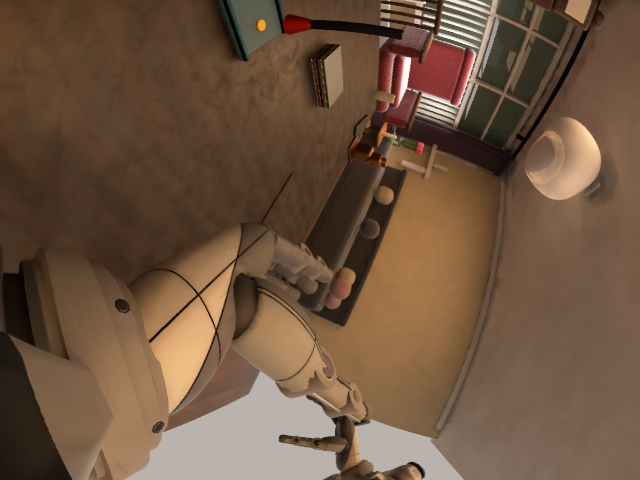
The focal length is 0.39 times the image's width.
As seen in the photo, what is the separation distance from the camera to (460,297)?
10.434 ft

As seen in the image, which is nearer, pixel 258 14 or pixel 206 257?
pixel 206 257

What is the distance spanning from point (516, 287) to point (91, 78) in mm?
3739

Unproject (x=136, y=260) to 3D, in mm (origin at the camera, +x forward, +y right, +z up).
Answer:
(279, -257, -29)

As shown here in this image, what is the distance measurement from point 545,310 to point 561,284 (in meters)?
0.320

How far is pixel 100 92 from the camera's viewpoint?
0.146 meters

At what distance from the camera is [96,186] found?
0.620 feet

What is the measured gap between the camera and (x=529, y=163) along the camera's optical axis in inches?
63.28

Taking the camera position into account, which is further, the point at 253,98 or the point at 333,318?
the point at 333,318

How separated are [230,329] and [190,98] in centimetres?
32.4

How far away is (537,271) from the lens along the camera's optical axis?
2.107 meters

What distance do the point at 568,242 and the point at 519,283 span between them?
3.174 feet

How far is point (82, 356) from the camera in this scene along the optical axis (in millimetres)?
25

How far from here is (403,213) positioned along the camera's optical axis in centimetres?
378.6

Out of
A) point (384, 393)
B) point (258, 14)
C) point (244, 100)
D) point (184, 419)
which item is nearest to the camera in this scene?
point (258, 14)

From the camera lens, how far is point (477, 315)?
3.039 m

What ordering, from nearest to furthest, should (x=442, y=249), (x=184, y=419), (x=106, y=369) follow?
1. (x=106, y=369)
2. (x=184, y=419)
3. (x=442, y=249)

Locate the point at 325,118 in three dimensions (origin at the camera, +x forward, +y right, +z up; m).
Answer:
(0.681, 0.017, 0.365)

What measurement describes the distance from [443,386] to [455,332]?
31.54 inches

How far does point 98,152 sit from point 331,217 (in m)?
2.646

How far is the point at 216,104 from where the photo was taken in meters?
0.308

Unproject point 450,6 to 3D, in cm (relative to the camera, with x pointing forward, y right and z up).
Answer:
(191.8, 176.2, 315.3)

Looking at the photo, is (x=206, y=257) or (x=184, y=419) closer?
(x=206, y=257)
